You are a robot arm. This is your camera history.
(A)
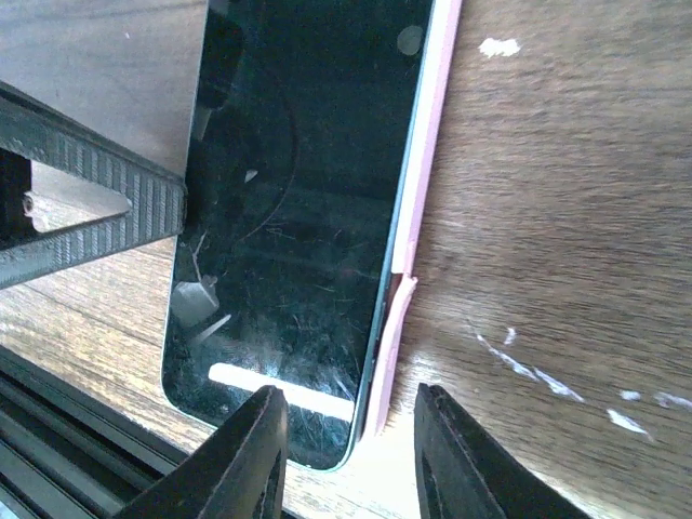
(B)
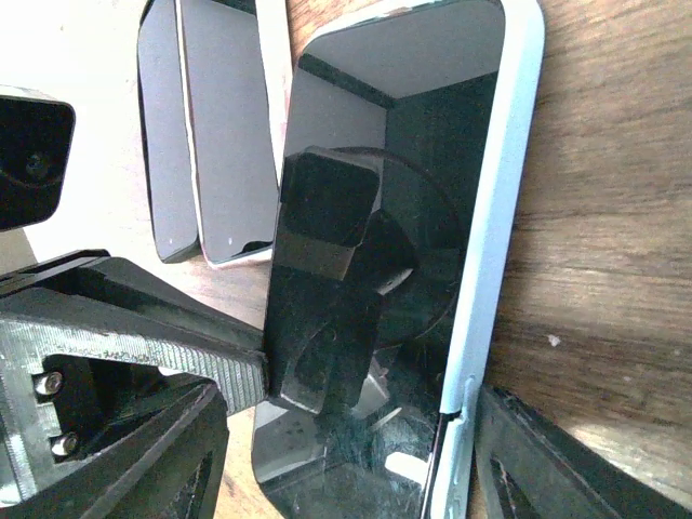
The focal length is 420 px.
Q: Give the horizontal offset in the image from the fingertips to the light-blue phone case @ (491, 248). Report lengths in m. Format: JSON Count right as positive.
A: {"right_m": 0.027}
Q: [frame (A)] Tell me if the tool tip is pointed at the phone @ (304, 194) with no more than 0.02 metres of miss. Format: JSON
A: {"result": false}
